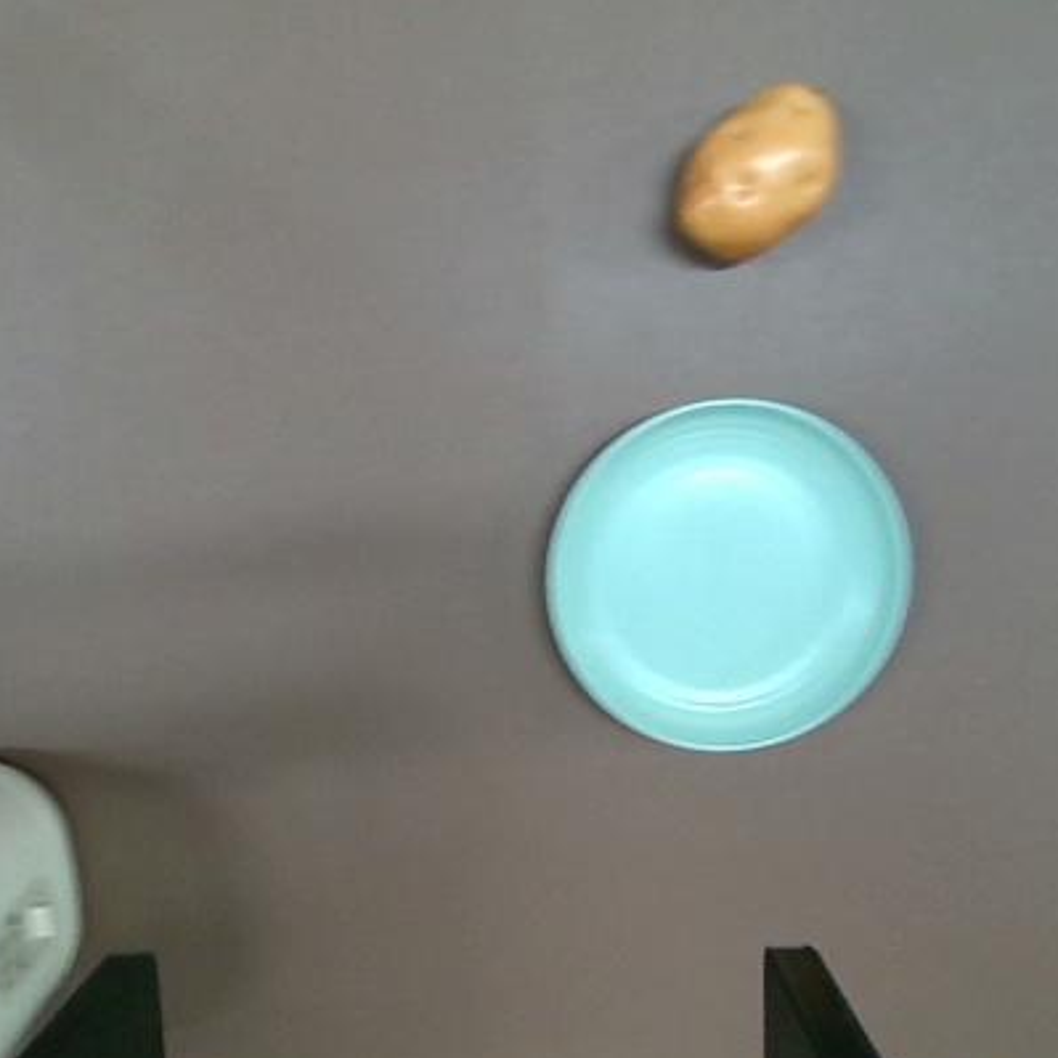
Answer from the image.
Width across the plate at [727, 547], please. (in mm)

204 millimetres

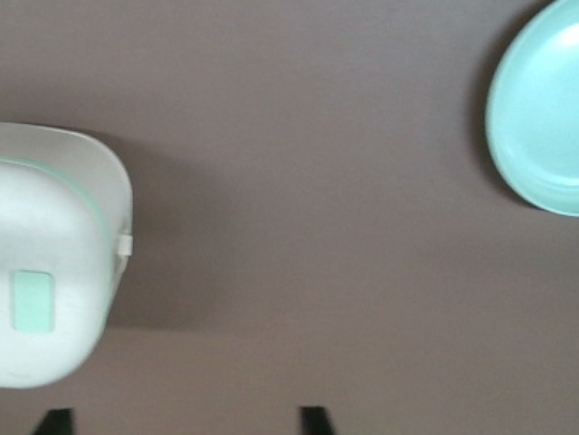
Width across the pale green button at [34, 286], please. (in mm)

25 millimetres

